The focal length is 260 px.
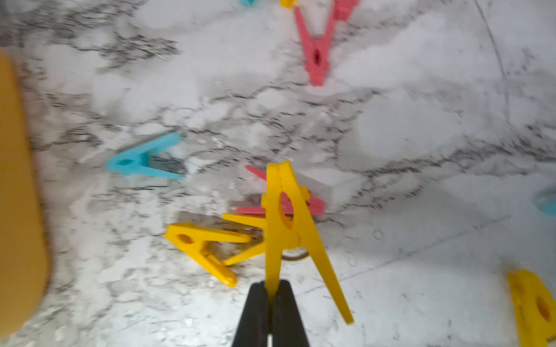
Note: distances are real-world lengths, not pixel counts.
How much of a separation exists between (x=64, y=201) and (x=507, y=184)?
0.993ft

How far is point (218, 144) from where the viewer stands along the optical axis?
0.18 metres

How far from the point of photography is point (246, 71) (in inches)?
7.35

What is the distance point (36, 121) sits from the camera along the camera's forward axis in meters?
0.21

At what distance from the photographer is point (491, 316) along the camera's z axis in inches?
6.17

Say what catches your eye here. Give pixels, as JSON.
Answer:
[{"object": "yellow clothespin", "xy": [285, 223]}]

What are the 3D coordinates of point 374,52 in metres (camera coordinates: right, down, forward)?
(0.066, -0.079, 0.176)

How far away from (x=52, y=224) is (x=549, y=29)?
365 millimetres

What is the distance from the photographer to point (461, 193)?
0.16 m

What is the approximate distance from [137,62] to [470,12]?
24.3 cm

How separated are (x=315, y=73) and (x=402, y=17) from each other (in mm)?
73

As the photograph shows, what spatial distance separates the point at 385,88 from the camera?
0.17 metres

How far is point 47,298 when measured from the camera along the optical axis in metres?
0.19

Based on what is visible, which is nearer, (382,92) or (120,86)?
(382,92)

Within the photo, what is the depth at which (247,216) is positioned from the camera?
167mm

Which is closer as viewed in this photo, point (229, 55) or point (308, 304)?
point (308, 304)

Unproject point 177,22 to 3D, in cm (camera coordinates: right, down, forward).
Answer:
(-8.1, -11.3, 19.7)
